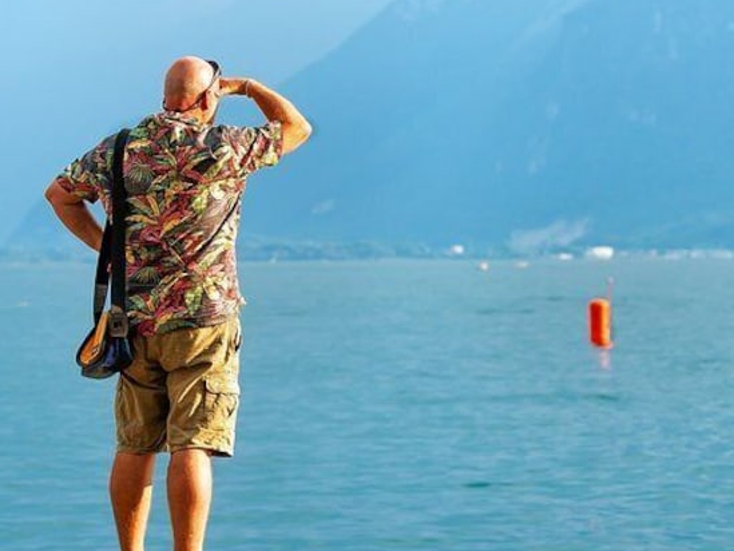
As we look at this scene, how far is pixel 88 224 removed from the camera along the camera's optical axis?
7.42 metres

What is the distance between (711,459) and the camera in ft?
94.9

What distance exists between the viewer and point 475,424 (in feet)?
122

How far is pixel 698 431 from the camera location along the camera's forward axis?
114ft

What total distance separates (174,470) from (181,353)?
1.24 ft

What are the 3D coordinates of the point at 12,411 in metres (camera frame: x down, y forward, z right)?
(2.55, 41.46, -6.65)

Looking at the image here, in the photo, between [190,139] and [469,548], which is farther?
[469,548]

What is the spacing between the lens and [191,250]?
23.2ft

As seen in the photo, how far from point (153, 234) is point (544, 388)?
4031 cm

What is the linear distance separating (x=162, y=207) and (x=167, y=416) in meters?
0.69

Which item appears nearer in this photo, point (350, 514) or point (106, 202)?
point (106, 202)

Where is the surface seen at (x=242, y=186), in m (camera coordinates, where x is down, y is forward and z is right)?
(-0.29, 7.18, -0.41)

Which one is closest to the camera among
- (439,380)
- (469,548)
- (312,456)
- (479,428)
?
(469,548)

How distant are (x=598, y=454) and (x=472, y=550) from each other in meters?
11.4

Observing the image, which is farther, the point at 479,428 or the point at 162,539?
the point at 479,428

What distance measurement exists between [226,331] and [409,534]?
13664 mm

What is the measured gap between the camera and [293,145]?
7322 millimetres

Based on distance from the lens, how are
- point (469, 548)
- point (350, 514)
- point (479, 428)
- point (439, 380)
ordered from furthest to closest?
point (439, 380)
point (479, 428)
point (350, 514)
point (469, 548)

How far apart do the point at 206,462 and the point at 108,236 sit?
31.4 inches

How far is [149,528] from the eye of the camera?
784 inches

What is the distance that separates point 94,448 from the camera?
32.0 metres

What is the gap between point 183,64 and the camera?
713 centimetres

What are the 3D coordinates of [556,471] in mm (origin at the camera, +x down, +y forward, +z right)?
(2456, 27578, 2381)
